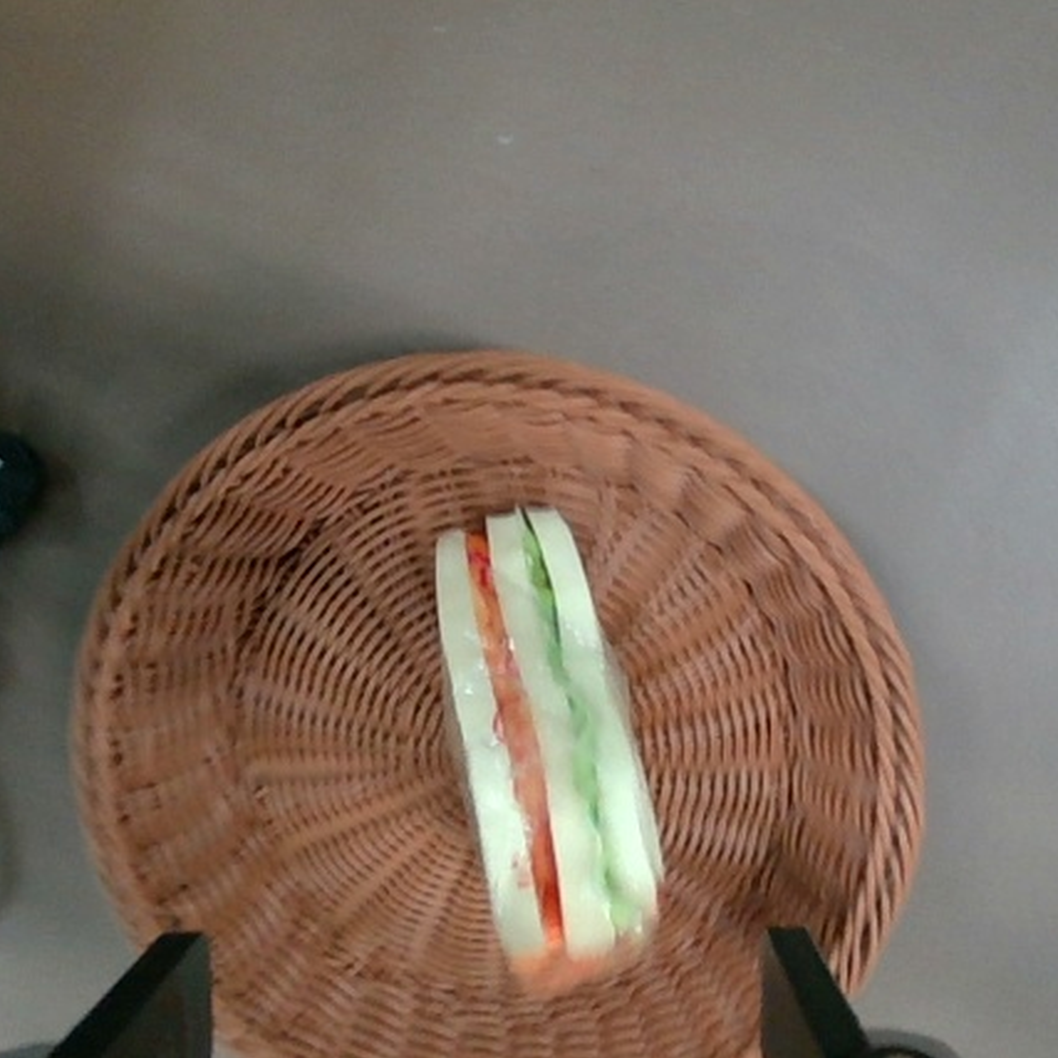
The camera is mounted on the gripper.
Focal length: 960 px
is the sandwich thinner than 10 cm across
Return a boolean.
true

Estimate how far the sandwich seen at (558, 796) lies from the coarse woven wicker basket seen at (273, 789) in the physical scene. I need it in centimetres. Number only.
15.8

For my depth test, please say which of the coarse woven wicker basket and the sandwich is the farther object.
coarse woven wicker basket

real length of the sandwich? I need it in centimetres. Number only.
14.9

